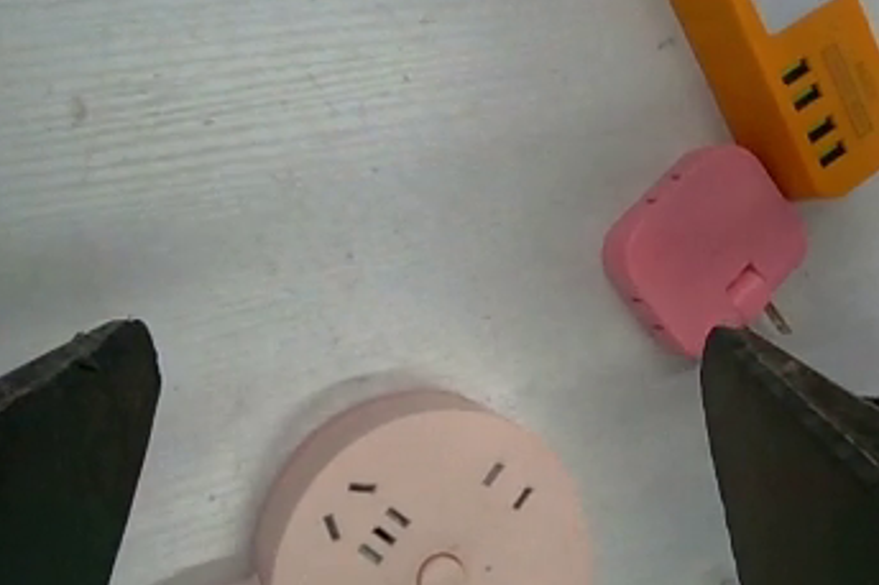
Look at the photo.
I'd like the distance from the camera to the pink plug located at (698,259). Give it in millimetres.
340

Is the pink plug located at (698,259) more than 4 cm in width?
Yes

